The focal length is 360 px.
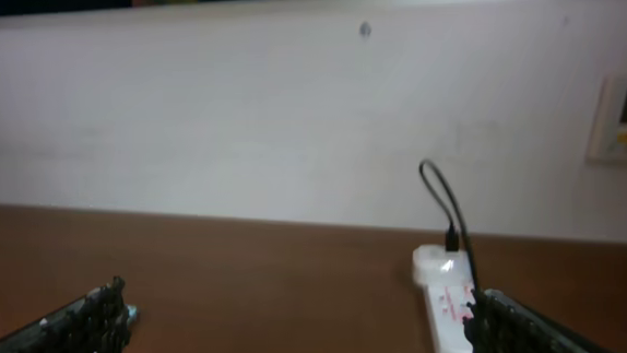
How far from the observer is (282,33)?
22.62 inches

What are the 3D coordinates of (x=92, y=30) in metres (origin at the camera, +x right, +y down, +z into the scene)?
(-0.401, -0.266, 0.622)

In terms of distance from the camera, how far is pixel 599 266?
0.517m

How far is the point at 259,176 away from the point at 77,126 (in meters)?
0.385

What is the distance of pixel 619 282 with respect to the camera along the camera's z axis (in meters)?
0.480

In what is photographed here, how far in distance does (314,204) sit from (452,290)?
0.294 metres

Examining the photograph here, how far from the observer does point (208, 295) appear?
458 millimetres

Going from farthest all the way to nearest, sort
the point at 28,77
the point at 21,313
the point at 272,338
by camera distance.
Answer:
the point at 28,77, the point at 21,313, the point at 272,338

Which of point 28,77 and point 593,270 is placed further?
point 28,77

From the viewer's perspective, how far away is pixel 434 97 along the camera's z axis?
22.22 inches

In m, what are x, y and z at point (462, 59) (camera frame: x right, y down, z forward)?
(0.224, -0.176, 0.541)

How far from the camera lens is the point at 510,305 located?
8.2cm

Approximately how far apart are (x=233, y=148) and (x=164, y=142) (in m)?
0.138

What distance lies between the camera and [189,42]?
0.601 metres

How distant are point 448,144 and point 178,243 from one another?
1.564 feet

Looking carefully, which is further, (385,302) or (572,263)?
(572,263)

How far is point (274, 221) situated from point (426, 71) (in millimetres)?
371

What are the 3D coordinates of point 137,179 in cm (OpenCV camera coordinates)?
(-35.5, 0.7, 69.7)

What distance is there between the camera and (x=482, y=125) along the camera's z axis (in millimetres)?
563

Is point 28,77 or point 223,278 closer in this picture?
point 223,278

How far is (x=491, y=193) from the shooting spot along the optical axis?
0.592 m

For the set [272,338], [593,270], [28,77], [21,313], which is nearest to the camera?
[272,338]

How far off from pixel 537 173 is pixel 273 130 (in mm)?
434
